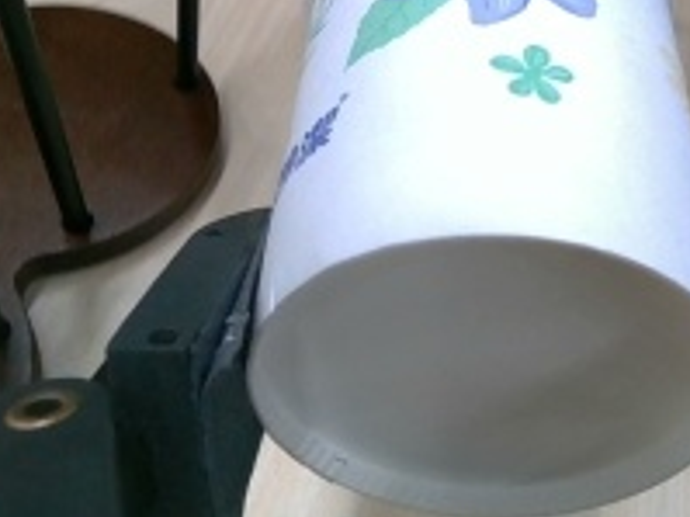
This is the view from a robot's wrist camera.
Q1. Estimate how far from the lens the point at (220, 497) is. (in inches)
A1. 2.9 inches

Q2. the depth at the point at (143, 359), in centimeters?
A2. 6.7 centimeters

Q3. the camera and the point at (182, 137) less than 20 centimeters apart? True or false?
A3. false

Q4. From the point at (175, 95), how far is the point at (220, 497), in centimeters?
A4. 19.5 centimeters

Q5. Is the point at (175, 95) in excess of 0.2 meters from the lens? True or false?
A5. true

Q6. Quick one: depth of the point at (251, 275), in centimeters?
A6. 8.2 centimeters

